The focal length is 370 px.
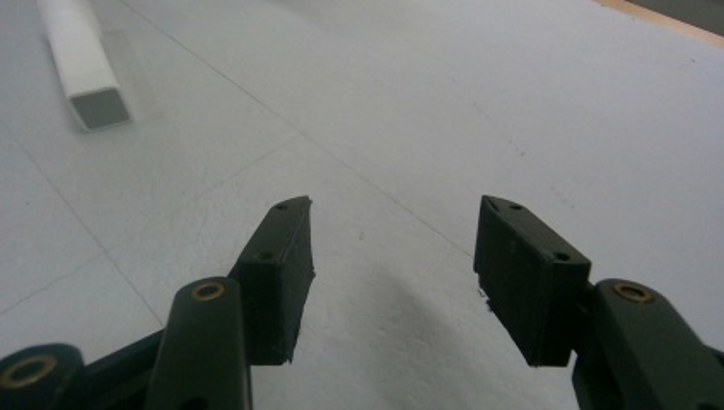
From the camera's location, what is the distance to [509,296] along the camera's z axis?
0.080 metres

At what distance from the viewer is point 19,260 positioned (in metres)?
0.123

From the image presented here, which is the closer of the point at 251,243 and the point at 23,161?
the point at 251,243

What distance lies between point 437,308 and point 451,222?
0.126 ft

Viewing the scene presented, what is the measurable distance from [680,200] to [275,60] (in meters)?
0.218

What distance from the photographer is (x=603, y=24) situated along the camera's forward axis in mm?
289

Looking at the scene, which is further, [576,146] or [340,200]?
[576,146]

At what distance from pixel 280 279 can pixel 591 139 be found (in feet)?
0.635

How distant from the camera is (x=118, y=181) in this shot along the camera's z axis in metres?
0.147

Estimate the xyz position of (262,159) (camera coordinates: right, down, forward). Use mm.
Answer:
(-43, -20, 162)

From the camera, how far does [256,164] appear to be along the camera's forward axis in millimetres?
160

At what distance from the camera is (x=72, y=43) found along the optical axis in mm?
166

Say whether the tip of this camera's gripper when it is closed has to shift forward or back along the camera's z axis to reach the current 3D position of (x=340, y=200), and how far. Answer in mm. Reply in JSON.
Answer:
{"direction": "forward", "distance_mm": 41}

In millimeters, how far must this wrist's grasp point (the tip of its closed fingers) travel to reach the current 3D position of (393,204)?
43

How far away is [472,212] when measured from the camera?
157 mm

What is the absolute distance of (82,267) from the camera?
12.4cm

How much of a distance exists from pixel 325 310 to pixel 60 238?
9.7cm

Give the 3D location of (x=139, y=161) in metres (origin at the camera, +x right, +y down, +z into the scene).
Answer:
(-0.093, -0.018, 0.155)

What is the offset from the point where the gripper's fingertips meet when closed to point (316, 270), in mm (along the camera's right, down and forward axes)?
(-25, 17, 20)

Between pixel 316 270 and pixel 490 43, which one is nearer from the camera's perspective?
pixel 316 270

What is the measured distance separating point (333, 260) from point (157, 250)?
0.204ft

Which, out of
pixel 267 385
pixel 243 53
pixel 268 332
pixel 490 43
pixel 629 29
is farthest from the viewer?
pixel 629 29

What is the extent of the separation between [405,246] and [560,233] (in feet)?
0.223

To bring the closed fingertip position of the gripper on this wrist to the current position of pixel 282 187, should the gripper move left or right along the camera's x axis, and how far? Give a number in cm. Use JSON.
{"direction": "left", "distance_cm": 4.1}

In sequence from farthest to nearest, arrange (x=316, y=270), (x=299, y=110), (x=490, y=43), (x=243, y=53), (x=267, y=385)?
(x=490, y=43) > (x=243, y=53) > (x=299, y=110) > (x=316, y=270) > (x=267, y=385)

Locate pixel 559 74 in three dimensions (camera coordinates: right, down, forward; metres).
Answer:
(0.126, -0.083, 0.234)

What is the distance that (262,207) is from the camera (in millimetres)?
147
